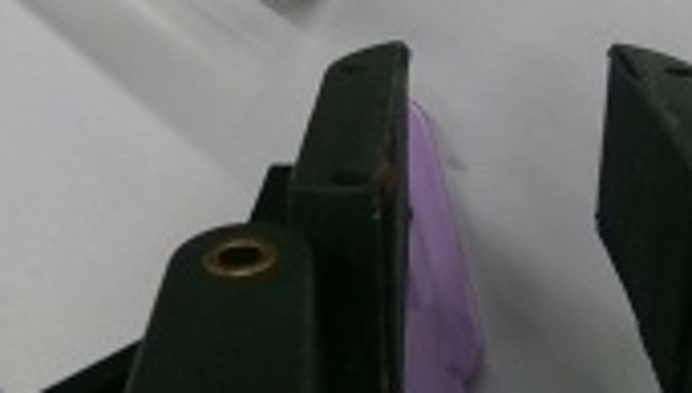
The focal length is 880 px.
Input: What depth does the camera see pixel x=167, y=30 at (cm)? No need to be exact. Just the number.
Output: 15
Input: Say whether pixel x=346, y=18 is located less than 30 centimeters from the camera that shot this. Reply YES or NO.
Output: YES
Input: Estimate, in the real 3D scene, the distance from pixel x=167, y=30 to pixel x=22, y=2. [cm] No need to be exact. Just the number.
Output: 3
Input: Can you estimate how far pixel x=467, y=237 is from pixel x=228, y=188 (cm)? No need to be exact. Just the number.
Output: 4
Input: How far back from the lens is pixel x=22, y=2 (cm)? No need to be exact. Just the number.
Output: 16
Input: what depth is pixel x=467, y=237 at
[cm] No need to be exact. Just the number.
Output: 13
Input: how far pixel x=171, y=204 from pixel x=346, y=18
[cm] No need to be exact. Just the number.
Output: 4
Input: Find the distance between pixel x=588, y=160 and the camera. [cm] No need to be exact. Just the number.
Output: 13
